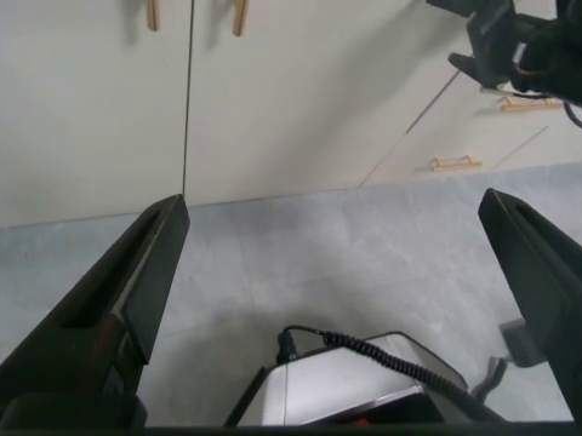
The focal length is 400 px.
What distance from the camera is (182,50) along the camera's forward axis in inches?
17.00

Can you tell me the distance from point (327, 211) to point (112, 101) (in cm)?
59.9

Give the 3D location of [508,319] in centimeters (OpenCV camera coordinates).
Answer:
(57.4, 26.6, 100.9)

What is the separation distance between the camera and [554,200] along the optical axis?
4.082 feet

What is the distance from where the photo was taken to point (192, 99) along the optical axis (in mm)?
510

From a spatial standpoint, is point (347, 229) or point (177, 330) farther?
point (347, 229)

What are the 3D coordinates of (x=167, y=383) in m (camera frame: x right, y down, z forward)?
(-0.231, 0.312, 0.747)

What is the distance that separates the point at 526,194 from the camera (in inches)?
48.10

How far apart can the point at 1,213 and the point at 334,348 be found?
559mm

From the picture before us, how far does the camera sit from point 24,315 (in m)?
0.72

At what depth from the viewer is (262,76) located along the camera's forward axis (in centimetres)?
50.5

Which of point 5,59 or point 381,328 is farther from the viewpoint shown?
point 381,328

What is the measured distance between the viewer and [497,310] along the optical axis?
101.1cm

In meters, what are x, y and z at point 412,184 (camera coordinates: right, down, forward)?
(0.340, -0.094, 1.090)

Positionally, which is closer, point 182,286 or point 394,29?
point 394,29

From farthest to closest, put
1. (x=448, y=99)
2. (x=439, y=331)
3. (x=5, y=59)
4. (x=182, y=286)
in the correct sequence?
(x=439, y=331) > (x=182, y=286) > (x=448, y=99) > (x=5, y=59)

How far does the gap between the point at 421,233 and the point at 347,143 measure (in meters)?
0.43

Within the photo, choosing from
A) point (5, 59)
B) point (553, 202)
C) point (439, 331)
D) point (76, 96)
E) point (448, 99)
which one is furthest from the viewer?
point (553, 202)

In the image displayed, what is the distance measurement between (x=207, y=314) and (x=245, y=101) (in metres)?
0.46

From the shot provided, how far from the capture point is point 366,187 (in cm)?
95.5

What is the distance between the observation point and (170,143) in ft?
1.91

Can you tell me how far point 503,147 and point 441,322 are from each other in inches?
18.38

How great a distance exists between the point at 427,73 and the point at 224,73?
316 mm
